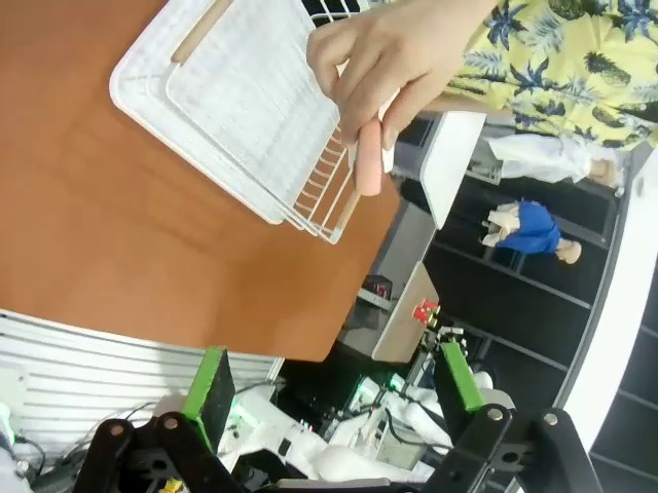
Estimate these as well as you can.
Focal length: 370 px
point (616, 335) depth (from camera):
141.6 in
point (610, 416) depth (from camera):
134.2 in
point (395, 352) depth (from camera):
90.1 in
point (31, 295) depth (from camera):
13.2 in
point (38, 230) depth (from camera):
12.8 in
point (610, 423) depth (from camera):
133.2 in
